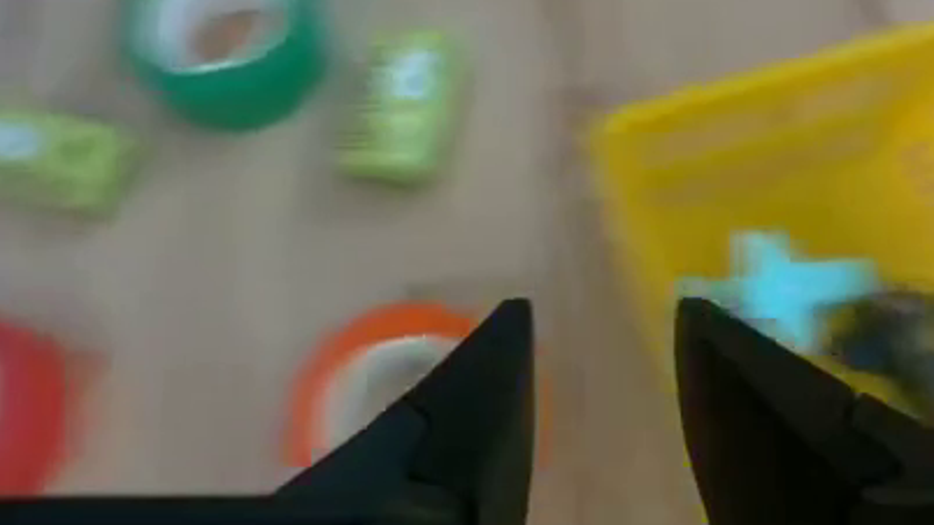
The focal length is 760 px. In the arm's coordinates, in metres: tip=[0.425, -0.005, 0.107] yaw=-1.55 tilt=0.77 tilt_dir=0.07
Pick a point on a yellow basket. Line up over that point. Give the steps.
Yellow basket: at (874, 147)
Spot straight below the gripper: (604, 441)
Error right in the image ≈ 0.087 m
Error up in the image ≈ 0.087 m
Image right, in the arm's axes = (cos(yaw), sin(yaw)) = (cos(-1.55), sin(-1.55)) = (0.021, -1.000)
Image up, in the arm's axes = (-sin(yaw), cos(yaw)) = (1.000, 0.021)
Move = error right * image right + error up * image up = 0.087 * (0.021, -1.000) + 0.087 * (1.000, 0.021) = (0.089, -0.085) m
Goal = tip + move = (0.425, -0.005) + (0.089, -0.085) = (0.514, -0.090) m
Distance to move = sqrt(0.089^2 + (-0.085)^2) = 0.123 m
Lined up already (within 0.02 m)? 0.123 >= 0.02, so no
